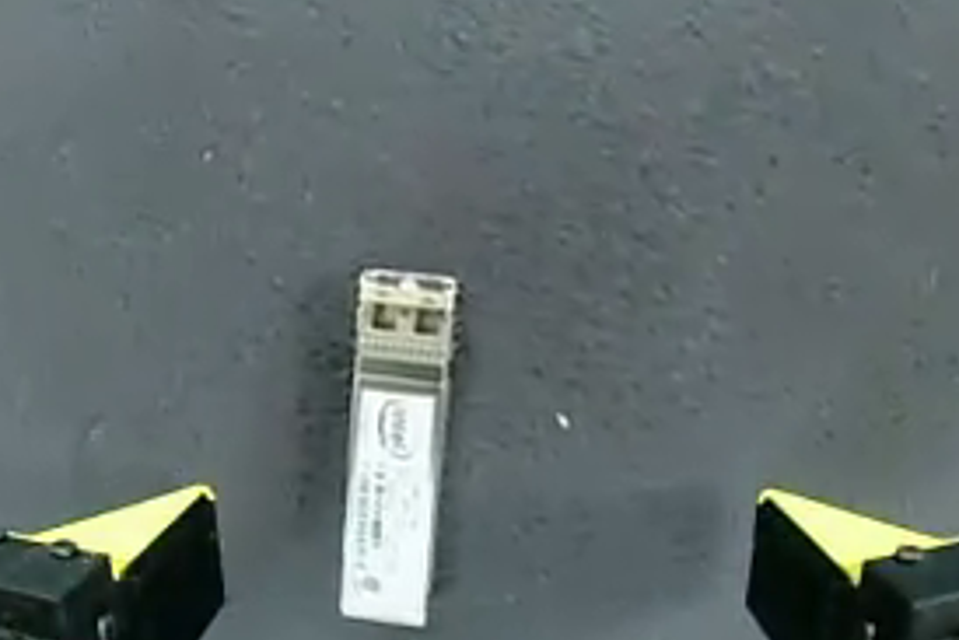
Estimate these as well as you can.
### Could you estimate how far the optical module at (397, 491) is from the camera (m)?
0.104

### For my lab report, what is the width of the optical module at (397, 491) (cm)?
1.4

